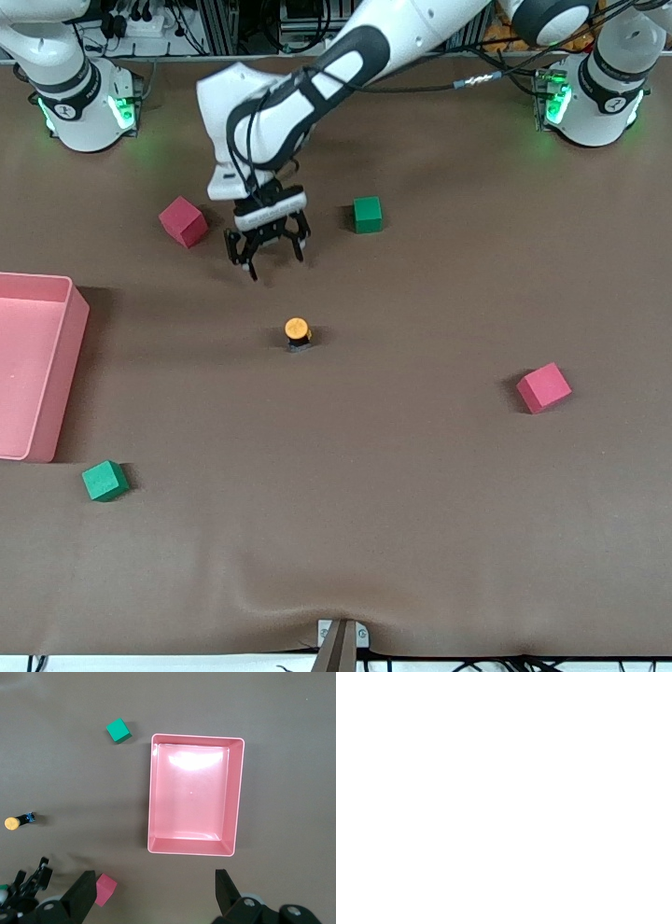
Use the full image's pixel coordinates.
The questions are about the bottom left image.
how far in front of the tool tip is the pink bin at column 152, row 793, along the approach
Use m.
That'd be 0.443 metres.
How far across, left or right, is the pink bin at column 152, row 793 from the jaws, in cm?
Something like 3.5 centimetres left.
